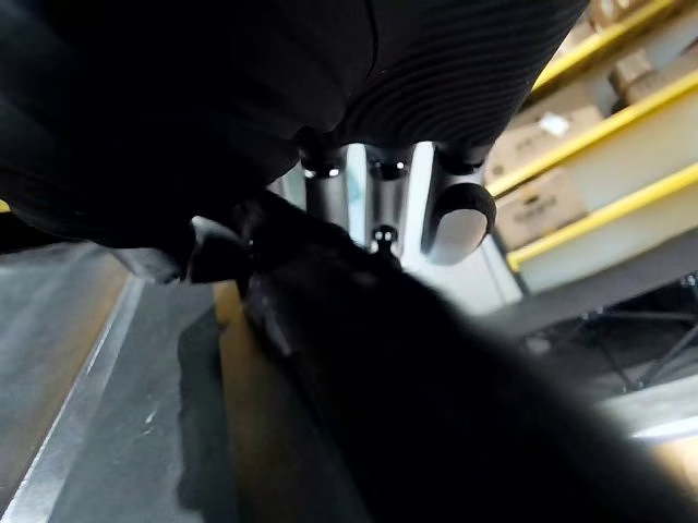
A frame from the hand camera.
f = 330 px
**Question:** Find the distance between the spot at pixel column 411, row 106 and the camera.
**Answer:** 6.9 cm.

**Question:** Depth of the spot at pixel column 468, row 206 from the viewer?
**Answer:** 10.8 cm.

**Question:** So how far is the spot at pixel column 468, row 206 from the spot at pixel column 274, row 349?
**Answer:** 7.6 cm.

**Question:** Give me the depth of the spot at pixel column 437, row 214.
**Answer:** 11.4 cm.

